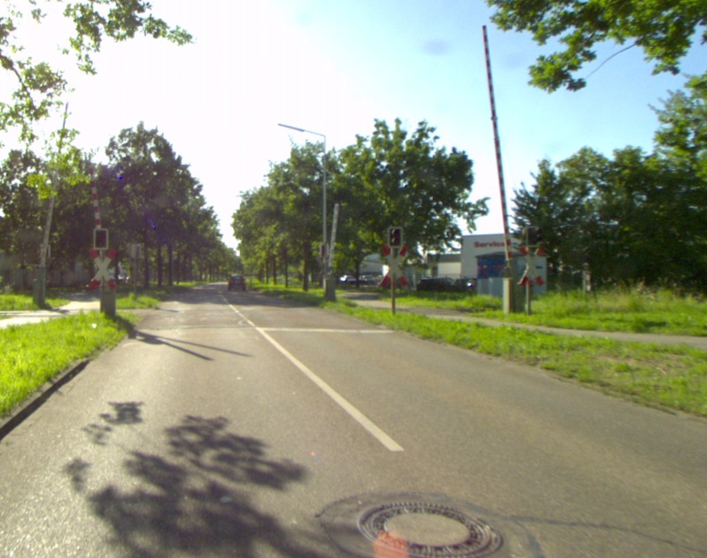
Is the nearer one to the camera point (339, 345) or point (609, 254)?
point (339, 345)

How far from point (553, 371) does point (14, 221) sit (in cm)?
4761

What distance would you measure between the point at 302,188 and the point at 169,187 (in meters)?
10.8

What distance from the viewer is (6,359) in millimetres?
9012

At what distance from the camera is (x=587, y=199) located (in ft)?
144

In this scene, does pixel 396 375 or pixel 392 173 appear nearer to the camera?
pixel 396 375

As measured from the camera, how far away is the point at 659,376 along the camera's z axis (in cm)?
1012

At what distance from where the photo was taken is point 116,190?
44561mm

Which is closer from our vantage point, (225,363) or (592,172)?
(225,363)

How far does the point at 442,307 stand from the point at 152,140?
31255 mm

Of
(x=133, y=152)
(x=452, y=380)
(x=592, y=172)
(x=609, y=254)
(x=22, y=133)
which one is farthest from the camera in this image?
(x=133, y=152)

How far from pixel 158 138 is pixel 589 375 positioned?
44411 millimetres

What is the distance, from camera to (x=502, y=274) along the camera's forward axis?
3453cm

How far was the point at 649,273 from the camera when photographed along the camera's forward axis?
39635 mm

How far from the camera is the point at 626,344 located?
13627 mm

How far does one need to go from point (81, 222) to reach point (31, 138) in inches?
2032

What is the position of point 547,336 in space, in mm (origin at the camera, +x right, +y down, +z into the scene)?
(4043, 1288, 15381)

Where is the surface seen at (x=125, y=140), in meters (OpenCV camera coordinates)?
(-19.07, -11.53, 47.07)

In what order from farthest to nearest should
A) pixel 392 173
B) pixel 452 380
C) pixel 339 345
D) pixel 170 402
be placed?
1. pixel 392 173
2. pixel 339 345
3. pixel 452 380
4. pixel 170 402

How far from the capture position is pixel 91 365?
985cm

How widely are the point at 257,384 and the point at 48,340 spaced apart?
634 cm

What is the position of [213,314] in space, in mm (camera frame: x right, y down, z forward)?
(-5069, 1270, 20895)

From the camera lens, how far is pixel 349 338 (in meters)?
14.4
